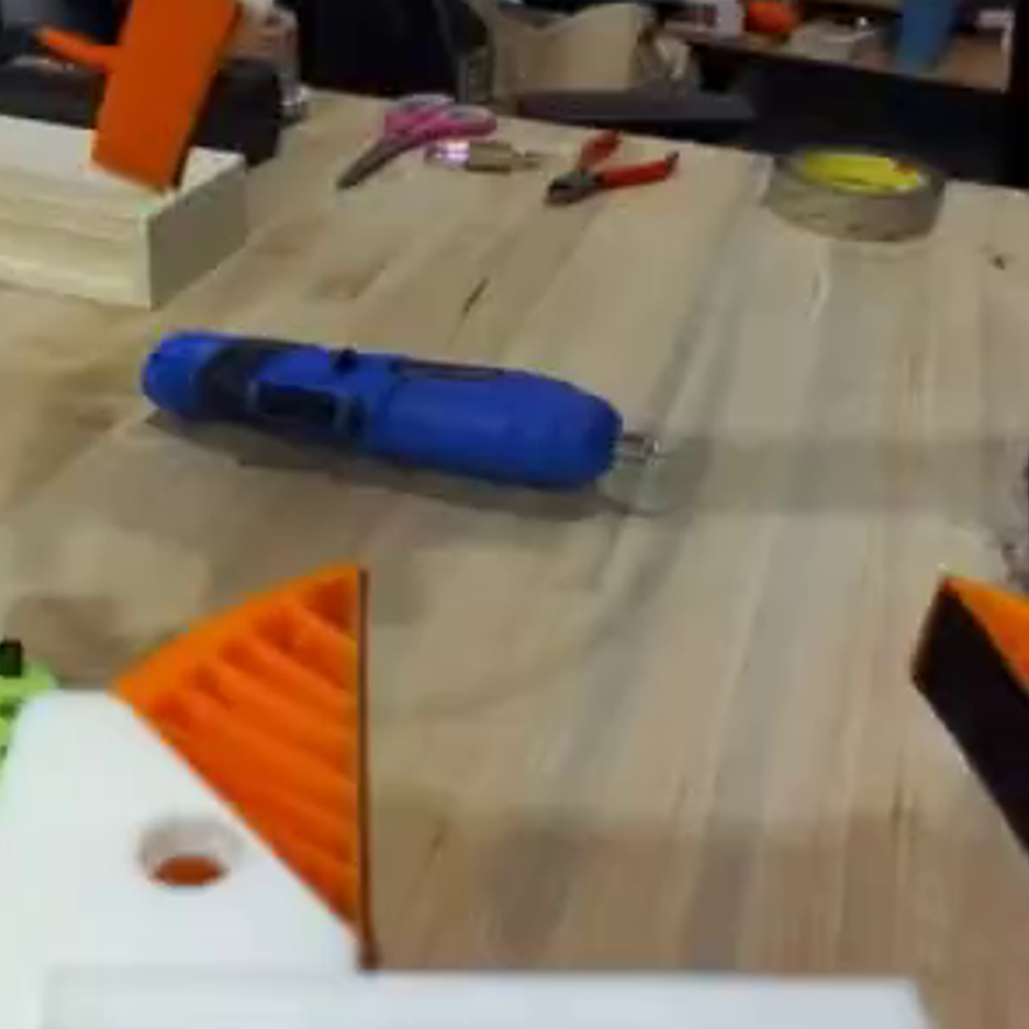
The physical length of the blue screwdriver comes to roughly 0.225 m.
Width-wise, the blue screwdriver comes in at 0.042 m.
